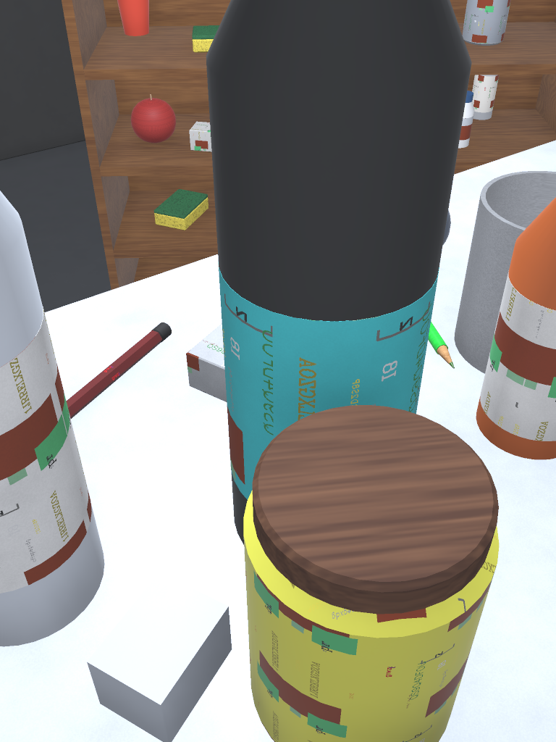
Can you tell me which is farther away, the jar near <365, 574> or the block near <161, 656>?
(a) the block (b) the jar
Answer: (a) the block
In the actual world, the pencil near <117, 369> is how far from the jar near <365, 574>?
(a) 297 mm (b) 651 mm (c) 440 mm (d) 963 mm
Answer: (a) 297 mm
If you measured from the camera, would the surface at <491, 151> or the pencil near <117, 369> be closer?
(a) the pencil near <117, 369> (b) the surface at <491, 151>
Answer: (a) the pencil near <117, 369>
Let me know the depth of the surface at <406, 626>.
(a) 218 mm (b) 107 mm
Answer: (a) 218 mm
Let me check the distance from the surface at <406, 626> to the block near <161, 656>.
(a) 118 mm (b) 66 mm
Answer: (a) 118 mm
From the camera, how far is the surface at <262, 728>?
(a) 172 mm (b) 55 mm (c) 303 mm (d) 97 mm
Answer: (c) 303 mm
Let me know how far beyond the surface at <407, 671> the surface at <520, 527> sits along the viewing direction.
(a) 61 mm (b) 97 mm (c) 152 mm (d) 240 mm
Answer: (c) 152 mm
what is distance of the surface at <254, 617> to the camera
(a) 257 mm (b) 442 mm
Answer: (a) 257 mm
